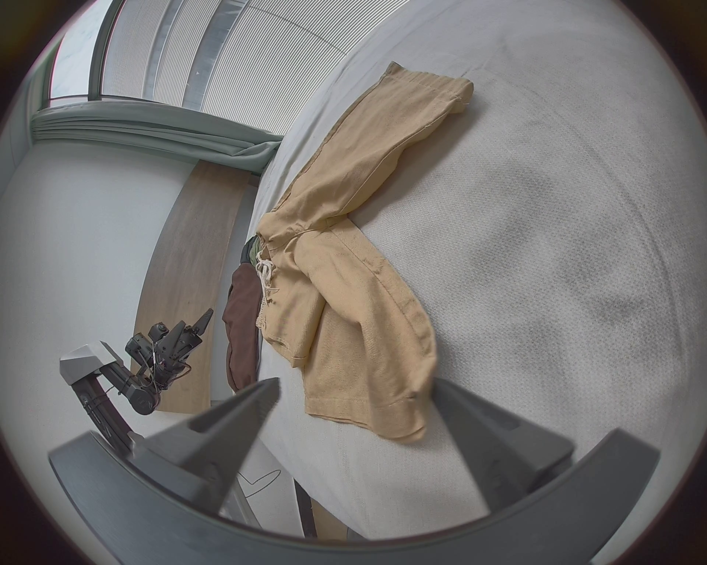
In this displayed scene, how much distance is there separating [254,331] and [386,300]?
39.1 cm

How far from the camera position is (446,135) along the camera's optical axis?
0.125 m

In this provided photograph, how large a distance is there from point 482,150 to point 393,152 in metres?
0.069

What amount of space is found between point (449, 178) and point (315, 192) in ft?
0.483

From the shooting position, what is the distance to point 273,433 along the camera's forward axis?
0.301 metres

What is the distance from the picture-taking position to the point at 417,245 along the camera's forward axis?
13.9cm

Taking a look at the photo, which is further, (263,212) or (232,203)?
(232,203)

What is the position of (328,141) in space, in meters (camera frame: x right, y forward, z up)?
(-0.049, 0.322, 0.278)

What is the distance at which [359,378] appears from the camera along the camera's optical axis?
0.516 feet

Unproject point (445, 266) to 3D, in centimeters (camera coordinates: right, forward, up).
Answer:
(6.1, 12.0, 1.1)

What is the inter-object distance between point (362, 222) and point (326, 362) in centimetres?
15.7

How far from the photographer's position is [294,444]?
0.230 m

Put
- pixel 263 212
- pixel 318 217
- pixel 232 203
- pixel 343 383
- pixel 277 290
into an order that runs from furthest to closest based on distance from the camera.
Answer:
pixel 232 203
pixel 263 212
pixel 277 290
pixel 318 217
pixel 343 383

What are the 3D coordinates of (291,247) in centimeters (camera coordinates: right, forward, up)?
(-8.8, 26.2, 5.0)

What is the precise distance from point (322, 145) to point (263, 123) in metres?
1.026

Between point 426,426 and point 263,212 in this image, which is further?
point 263,212

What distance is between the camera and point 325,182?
19.2cm

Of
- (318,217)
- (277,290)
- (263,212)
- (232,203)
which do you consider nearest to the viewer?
(318,217)

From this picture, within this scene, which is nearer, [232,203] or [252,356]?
[252,356]

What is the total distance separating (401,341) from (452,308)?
0.127 ft

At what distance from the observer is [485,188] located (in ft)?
0.330

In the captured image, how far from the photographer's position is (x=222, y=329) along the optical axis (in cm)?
80.9

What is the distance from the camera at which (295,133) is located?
2.212ft
